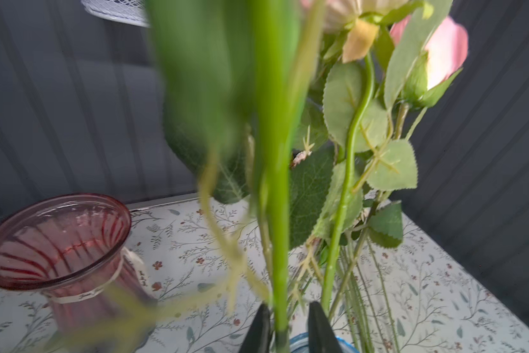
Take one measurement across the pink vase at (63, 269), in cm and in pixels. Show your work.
Real size ≈ 12.7 cm
Endpoints: (41, 201), (82, 326)
Size in the image = sqrt((82 - 41)^2 + (326 - 201)^2) = 132 px
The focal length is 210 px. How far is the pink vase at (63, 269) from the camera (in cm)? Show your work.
Distance = focal length * real size / size in the image = 210 * 12.7 / 132 = 20.2 cm
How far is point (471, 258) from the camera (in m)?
0.639
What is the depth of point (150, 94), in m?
0.400
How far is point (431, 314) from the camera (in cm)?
47.4
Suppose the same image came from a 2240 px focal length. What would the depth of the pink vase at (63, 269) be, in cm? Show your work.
Distance = focal length * real size / size in the image = 2240 * 12.7 / 132 = 215.5 cm
